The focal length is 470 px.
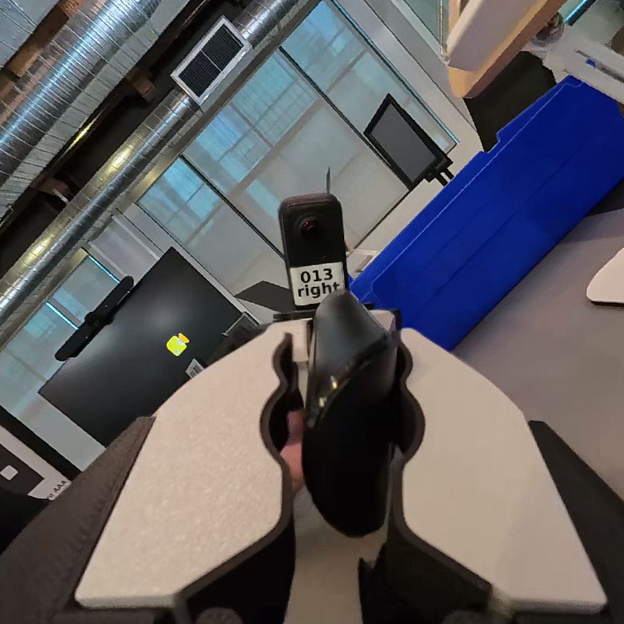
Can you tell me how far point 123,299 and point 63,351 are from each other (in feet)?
1.992

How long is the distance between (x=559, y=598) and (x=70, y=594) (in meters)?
0.065

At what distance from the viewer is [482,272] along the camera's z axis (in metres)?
0.442

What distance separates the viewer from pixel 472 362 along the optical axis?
15.09 inches

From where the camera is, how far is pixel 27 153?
3339 millimetres

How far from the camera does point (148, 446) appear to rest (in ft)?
0.282

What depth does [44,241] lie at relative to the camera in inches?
181.45

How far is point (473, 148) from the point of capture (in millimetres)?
5026

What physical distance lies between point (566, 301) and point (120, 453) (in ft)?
1.112

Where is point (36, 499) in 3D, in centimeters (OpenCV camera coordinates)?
(-26.7, 18.7, 46.2)

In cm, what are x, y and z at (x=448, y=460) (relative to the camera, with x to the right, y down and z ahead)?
(2.4, 2.7, 8.0)

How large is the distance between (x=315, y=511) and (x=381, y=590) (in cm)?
17.3

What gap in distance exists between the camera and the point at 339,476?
96mm

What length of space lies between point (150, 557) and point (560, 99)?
486 mm

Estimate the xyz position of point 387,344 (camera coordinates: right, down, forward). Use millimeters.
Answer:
(16, 8, 99)

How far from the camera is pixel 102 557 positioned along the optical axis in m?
0.065

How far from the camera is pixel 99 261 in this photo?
5260 mm
